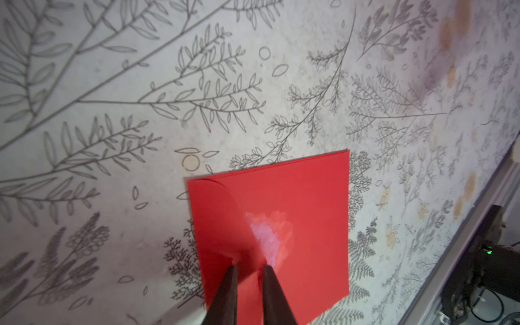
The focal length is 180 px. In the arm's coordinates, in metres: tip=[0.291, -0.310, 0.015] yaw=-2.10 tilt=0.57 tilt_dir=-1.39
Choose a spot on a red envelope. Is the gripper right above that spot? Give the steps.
Red envelope: pixel (309, 202)
Going straight down, the gripper lands at: (250, 266)
Offset right in the picture ≈ 0.042 m
Offset up in the picture ≈ 0.028 m
Picture right, in the arm's axes = (cos(yaw), sin(yaw)) = (cos(-2.10), sin(-2.10)) = (-0.505, -0.863)
Picture up, in the arm's axes = (-sin(yaw), cos(yaw)) = (0.863, -0.505)
Move = offset right × picture right + offset up × picture up = 0.042 × (-0.505, -0.863) + 0.028 × (0.863, -0.505) = (0.003, -0.050) m
New position = tip + move = (0.291, -0.310) + (0.003, -0.050) = (0.294, -0.360) m
Length of the move = √(0.003² + (-0.050)²) = 0.050 m
Lined up (within 0.02 m)? 0.050 ≥ 0.02, so no
